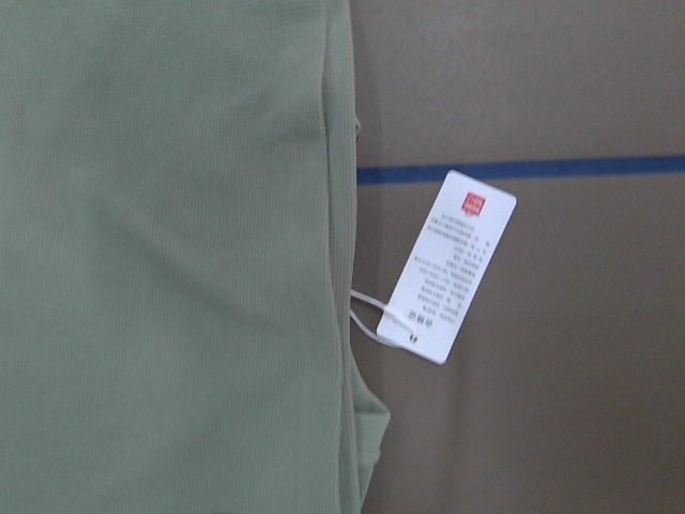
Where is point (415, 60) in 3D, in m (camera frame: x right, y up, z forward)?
(0.040, 0.109, 0.278)

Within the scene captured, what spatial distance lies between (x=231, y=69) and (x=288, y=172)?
0.068m

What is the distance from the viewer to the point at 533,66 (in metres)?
0.274

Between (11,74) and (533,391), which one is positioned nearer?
(533,391)

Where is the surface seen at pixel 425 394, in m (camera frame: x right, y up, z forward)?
(0.043, -0.074, 0.264)

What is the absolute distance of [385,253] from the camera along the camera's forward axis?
270mm

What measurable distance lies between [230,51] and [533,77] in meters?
0.170

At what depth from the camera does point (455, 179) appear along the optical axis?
0.270m

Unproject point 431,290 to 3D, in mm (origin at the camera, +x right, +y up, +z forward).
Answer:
(48, -19, 268)

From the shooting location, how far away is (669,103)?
27.1 centimetres

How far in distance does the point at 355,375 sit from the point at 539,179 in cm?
14.6

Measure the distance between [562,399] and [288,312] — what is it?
5.99 inches

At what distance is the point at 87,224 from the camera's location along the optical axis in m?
0.273

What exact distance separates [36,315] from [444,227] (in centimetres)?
22.8

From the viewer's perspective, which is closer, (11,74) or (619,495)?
(619,495)

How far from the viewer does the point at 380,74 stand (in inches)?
10.94

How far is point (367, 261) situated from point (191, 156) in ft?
0.372

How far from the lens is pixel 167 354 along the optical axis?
0.872 ft

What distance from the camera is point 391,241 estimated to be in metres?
0.271

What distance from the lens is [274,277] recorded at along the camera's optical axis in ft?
0.873
